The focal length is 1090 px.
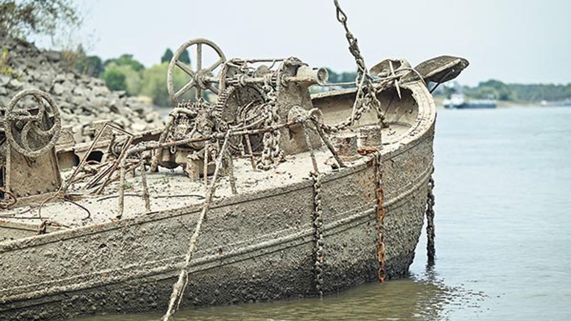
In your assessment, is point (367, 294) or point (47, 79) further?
point (47, 79)

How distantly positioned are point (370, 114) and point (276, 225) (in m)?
6.05

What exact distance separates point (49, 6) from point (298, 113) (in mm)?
29225

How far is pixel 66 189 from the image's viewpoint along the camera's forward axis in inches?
493

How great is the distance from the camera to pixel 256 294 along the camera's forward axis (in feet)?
39.7

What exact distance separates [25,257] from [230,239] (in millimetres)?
2215

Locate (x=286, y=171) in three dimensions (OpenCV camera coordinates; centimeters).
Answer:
(1, 14, 1322)

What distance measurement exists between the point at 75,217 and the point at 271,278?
2.26 meters

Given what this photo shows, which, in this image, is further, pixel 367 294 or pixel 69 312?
pixel 367 294

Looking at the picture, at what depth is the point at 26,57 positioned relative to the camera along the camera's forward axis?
128 feet

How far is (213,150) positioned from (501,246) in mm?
7969

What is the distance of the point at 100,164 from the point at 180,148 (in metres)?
1.07

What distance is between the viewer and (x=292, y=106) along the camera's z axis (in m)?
14.3

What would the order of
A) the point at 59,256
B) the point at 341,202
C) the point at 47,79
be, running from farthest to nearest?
the point at 47,79
the point at 341,202
the point at 59,256

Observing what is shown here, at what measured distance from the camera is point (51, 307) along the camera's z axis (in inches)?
426

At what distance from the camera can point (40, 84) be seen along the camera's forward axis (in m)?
35.2

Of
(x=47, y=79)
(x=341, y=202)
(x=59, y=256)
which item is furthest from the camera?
(x=47, y=79)

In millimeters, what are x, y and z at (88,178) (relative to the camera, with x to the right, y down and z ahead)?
(-2520, 225, 13984)

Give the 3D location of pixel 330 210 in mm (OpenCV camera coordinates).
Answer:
(516, 577, 12539)

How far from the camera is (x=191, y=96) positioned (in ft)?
195

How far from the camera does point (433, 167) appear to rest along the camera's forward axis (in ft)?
52.6

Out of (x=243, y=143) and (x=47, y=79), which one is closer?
(x=243, y=143)

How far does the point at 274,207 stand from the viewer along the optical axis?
1193 centimetres
